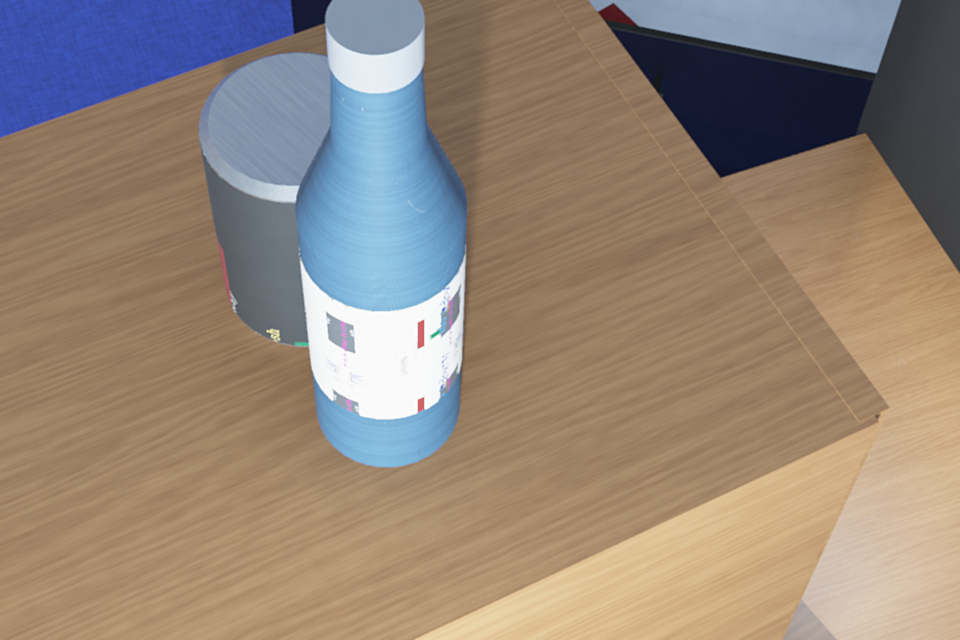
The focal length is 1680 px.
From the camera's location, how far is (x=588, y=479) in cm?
68.5

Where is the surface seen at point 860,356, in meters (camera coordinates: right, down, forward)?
(0.315, 0.030, 1.389)

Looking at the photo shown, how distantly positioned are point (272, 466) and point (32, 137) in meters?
0.209

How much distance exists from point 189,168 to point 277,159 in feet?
0.482

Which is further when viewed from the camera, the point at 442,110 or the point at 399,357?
the point at 442,110

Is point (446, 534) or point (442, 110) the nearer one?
point (446, 534)

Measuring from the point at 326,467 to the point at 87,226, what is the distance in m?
0.164

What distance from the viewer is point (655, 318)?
72.9 cm

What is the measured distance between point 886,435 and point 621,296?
0.676 metres

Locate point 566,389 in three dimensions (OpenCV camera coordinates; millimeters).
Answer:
(36, 29, 708)

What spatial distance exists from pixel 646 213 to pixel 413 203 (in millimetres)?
226

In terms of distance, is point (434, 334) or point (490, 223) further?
point (490, 223)

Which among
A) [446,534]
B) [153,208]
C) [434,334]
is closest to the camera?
[434,334]

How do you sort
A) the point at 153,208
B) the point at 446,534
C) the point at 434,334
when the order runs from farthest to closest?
the point at 153,208 → the point at 446,534 → the point at 434,334

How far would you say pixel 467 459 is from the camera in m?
0.688

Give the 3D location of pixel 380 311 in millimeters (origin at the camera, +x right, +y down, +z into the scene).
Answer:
(-35, -3, 589)

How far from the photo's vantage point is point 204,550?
0.662m

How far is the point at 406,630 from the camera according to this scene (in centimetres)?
64.7

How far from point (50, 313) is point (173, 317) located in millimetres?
53

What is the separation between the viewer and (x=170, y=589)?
65.3 centimetres

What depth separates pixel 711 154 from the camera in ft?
7.040

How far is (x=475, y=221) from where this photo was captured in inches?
29.70

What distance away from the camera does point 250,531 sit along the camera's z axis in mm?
668
